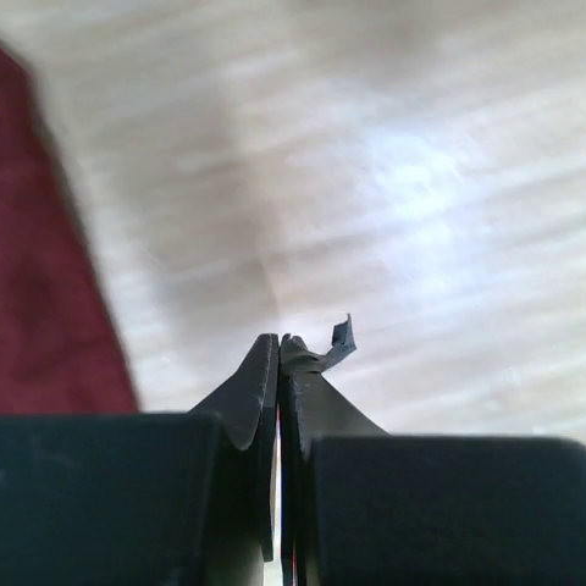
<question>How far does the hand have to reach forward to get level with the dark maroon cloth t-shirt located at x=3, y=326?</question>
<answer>0.5 in</answer>
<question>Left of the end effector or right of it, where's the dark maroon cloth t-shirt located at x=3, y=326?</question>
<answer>left</answer>
